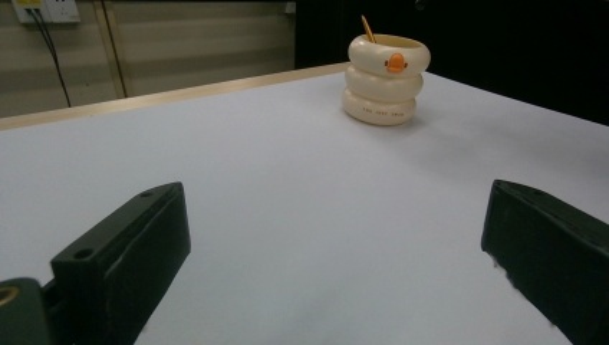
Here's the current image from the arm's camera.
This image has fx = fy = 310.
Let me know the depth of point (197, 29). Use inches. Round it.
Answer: It's 57 in away.
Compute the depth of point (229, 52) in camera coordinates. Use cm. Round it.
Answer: Looks like 162 cm.
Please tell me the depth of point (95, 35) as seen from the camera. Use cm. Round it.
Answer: That's 120 cm.
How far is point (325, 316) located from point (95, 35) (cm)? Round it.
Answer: Close to 145 cm.
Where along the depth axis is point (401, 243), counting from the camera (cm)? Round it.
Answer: Around 24 cm.
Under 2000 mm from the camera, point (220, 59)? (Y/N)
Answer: Y.
